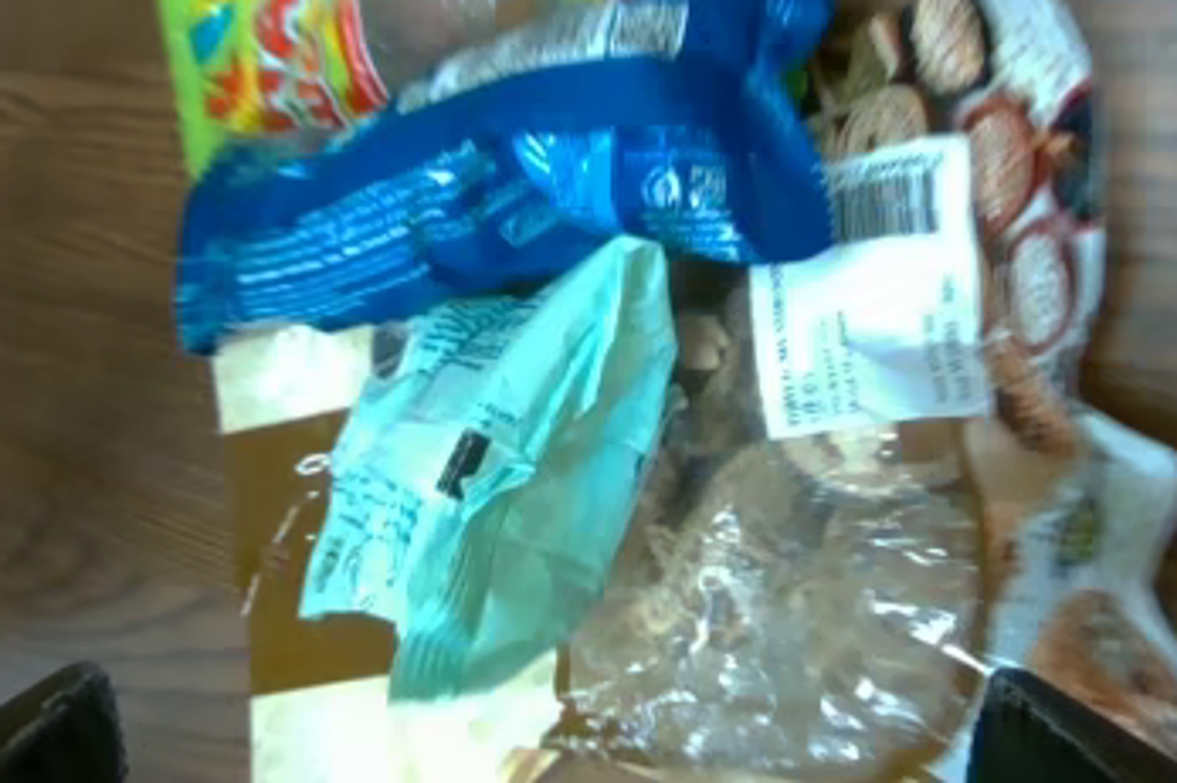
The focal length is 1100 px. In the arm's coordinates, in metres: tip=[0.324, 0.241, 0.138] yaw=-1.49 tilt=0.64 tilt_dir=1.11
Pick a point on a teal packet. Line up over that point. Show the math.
Teal packet: pixel (493, 449)
Spot straight below the gripper: (889, 468)
Offset right in the picture ≈ -0.049 m
Offset up in the picture ≈ 0.007 m
Picture right, in the arm's axes = (cos(yaw), sin(yaw)) = (cos(-1.49), sin(-1.49)) = (0.081, -0.997)
Picture up, in the arm's axes = (-sin(yaw), cos(yaw)) = (0.997, 0.081)
Move = offset right × picture right + offset up × picture up = -0.049 × (0.081, -0.997) + 0.007 × (0.997, 0.081) = (0.003, 0.049) m
Goal = tip + move = (0.324, 0.241) + (0.003, 0.049) = (0.327, 0.290) m
Length of the move = √(0.003² + 0.049²) = 0.049 m
Lined up already (within 0.02 m)? 0.049 ≥ 0.02, so no
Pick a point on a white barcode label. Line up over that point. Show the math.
White barcode label: pixel (870, 360)
Spot straight below the gripper: (889, 468)
Offset right in the picture ≈ -0.005 m
Offset up in the picture ≈ 0.018 m
Picture right, in the arm's axes = (cos(yaw), sin(yaw)) = (cos(-1.49), sin(-1.49)) = (0.081, -0.997)
Picture up, in the arm's axes = (-sin(yaw), cos(yaw)) = (0.997, 0.081)
Move = offset right × picture right + offset up × picture up = -0.005 × (0.081, -0.997) + 0.018 × (0.997, 0.081) = (0.018, 0.006) m
Goal = tip + move = (0.324, 0.241) + (0.018, 0.006) = (0.342, 0.247) m
Length of the move = √(0.018² + 0.006²) = 0.019 m
Lined up already (within 0.02 m)? 0.019 < 0.02, so yes
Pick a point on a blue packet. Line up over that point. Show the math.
Blue packet: pixel (605, 127)
Spot straight below the gripper: (889, 468)
Offset right in the picture ≈ -0.041 m
Offset up in the picture ≈ 0.058 m
Picture right, in the arm's axes = (cos(yaw), sin(yaw)) = (cos(-1.49), sin(-1.49)) = (0.081, -0.997)
Picture up, in the arm's axes = (-sin(yaw), cos(yaw)) = (0.997, 0.081)
Move = offset right × picture right + offset up × picture up = -0.041 × (0.081, -0.997) + 0.058 × (0.997, 0.081) = (0.055, 0.046) m
Goal = tip + move = (0.324, 0.241) + (0.055, 0.046) = (0.379, 0.287) m
Length of the move = √(0.055² + 0.046²) = 0.072 m
Lined up already (within 0.02 m)? 0.072 ≥ 0.02, so no
